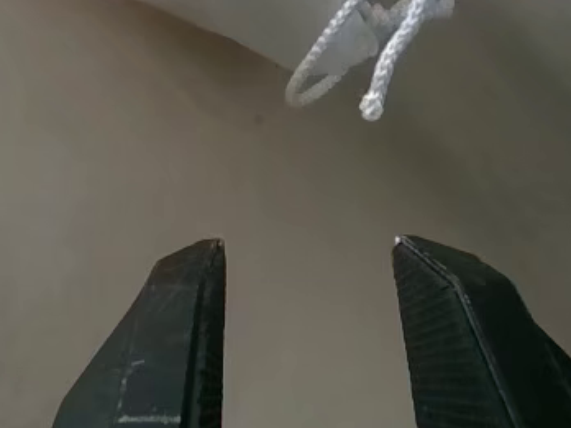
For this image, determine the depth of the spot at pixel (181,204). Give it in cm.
about 15.9 centimeters
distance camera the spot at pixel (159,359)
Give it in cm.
about 6.8 centimeters
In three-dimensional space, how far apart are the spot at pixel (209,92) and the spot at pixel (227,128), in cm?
about 1.2 centimeters
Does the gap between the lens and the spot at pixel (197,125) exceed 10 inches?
no
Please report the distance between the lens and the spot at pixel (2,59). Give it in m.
about 0.153 meters
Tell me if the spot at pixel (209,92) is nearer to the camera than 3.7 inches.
no
